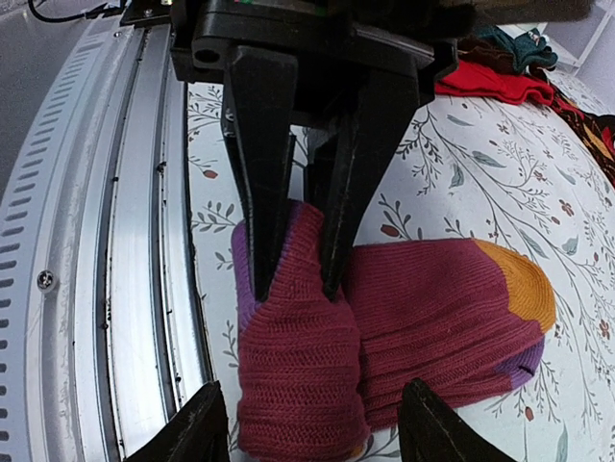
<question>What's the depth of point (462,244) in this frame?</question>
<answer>Point (462,244) sits about 15.8 centimetres away.</answer>
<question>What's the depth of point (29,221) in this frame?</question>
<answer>Point (29,221) sits about 13.9 centimetres away.</answer>
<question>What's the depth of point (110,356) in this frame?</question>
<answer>Point (110,356) sits about 11.5 centimetres away.</answer>
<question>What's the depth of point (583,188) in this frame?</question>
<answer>Point (583,188) sits about 23.3 centimetres away.</answer>
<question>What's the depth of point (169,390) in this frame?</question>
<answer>Point (169,390) sits about 11.4 centimetres away.</answer>
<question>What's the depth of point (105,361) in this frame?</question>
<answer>Point (105,361) sits about 11.3 centimetres away.</answer>
